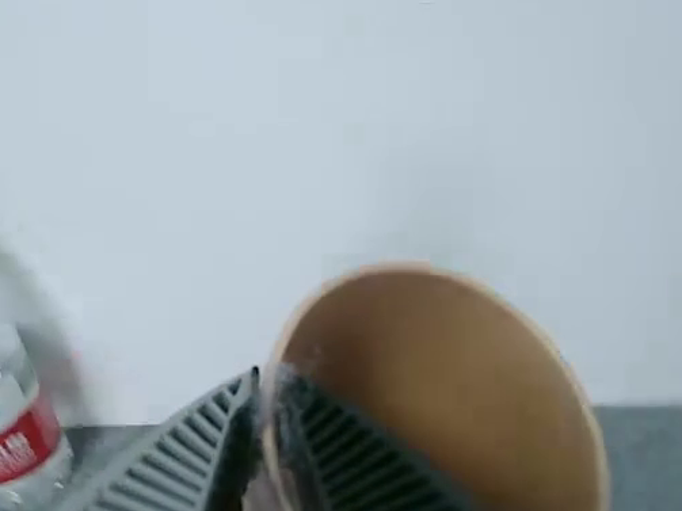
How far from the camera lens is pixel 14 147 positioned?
1.163 feet

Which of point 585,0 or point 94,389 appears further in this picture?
point 94,389

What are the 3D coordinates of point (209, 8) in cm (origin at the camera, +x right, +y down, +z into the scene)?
(-6.8, -12.8, 32.0)

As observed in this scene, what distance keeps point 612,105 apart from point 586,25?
49 mm

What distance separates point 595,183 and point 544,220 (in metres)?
0.035

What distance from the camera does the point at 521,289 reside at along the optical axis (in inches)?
16.46

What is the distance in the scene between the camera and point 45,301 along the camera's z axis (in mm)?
413

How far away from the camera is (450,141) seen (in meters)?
0.362

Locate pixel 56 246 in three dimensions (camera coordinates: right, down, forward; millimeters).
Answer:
(-184, -6, 391)

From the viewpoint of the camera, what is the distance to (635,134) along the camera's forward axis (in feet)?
1.194

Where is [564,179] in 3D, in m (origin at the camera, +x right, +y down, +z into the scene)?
(0.133, -0.045, 0.377)

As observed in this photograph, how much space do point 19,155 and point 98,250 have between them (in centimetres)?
7.4

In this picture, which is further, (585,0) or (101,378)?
(101,378)

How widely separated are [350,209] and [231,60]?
11.3 centimetres

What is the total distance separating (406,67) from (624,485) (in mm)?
299

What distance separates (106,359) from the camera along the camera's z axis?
0.442m

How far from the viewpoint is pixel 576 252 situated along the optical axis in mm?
404

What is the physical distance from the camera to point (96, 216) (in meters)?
0.380

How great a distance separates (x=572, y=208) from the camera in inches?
15.25

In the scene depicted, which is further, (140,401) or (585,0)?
(140,401)

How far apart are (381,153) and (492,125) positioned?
0.064 meters
